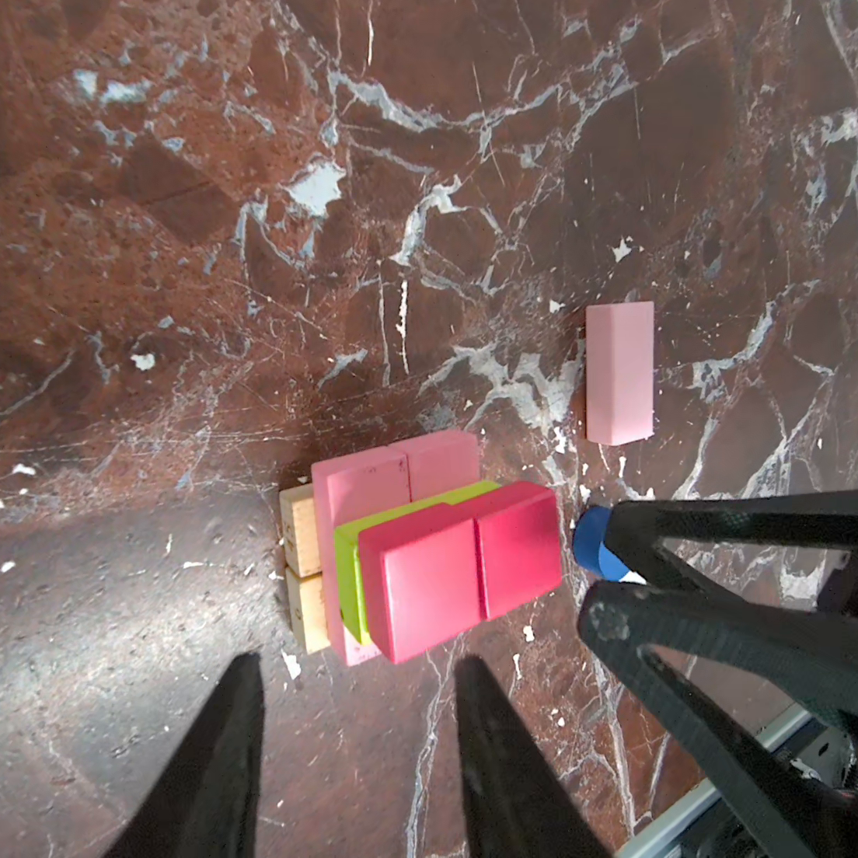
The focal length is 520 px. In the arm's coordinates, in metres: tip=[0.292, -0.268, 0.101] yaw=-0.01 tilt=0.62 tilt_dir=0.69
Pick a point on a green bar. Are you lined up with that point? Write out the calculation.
Green bar: at (350, 571)
Where the gripper would land if it went straight down: (228, 532)
Offset right in the image ≈ 0.024 m
Offset up in the image ≈ -0.003 m
Image right, in the arm's axes = (cos(yaw), sin(yaw)) = (cos(-0.01), sin(-0.01)) = (1.000, -0.010)
Image up, in the arm's axes = (-sin(yaw), cos(yaw)) = (0.010, 1.000)
Move = offset right × image right + offset up × image up = 0.024 × (1.000, -0.010) + (-0.003) × (0.010, 1.000) = (0.024, -0.003) m
Target = tip + move = (0.292, -0.268) + (0.024, -0.003) = (0.316, -0.271) m
Length of the move = √(0.024² + (-0.003)²) = 0.024 m
Lined up (within 0.02 m)? 0.024 ≥ 0.02, so no
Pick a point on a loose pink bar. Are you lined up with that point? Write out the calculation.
Loose pink bar: at (620, 373)
Where the gripper would land if it went straight down: (228, 532)
Offset right in the image ≈ 0.173 m
Offset up in the image ≈ 0.046 m
Image right, in the arm's axes = (cos(yaw), sin(yaw)) = (cos(-0.01), sin(-0.01)) = (1.000, -0.010)
Image up, in the arm's axes = (-sin(yaw), cos(yaw)) = (0.010, 1.000)
Move = offset right × image right + offset up × image up = 0.173 × (1.000, -0.010) + 0.046 × (0.010, 1.000) = (0.173, 0.044) m
Target = tip + move = (0.292, -0.268) + (0.173, 0.044) = (0.465, -0.224) m
Length of the move = √(0.173² + 0.044²) = 0.179 m
Lined up (within 0.02 m)? 0.179 ≥ 0.02, so no
